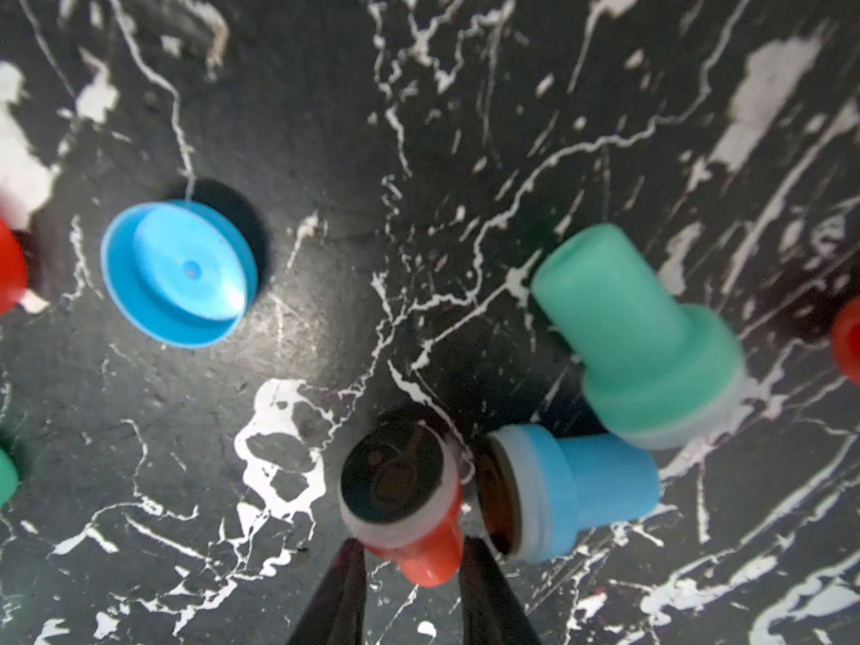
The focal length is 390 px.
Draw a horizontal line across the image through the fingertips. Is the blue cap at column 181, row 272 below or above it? Above.
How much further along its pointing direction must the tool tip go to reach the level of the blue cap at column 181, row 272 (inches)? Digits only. 0.5
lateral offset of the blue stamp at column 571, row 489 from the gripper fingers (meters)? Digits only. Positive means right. 0.031
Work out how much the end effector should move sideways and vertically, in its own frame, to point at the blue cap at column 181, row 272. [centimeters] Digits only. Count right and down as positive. [-4.8, -6.3]
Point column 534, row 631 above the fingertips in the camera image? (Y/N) N.
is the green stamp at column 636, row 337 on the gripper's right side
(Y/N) Y.
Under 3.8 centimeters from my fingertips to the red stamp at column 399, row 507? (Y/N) Y.
